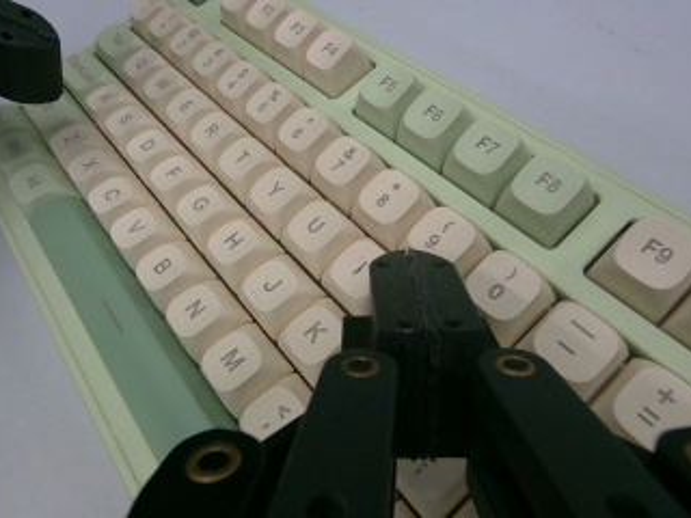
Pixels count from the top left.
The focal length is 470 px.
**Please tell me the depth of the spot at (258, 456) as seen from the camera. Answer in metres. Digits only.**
0.054

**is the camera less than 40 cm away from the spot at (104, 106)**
Yes

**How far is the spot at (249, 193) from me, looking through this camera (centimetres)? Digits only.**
14.1

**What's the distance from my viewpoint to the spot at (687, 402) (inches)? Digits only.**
3.3

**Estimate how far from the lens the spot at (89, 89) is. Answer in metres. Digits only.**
0.188

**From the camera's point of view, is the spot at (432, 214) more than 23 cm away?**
No

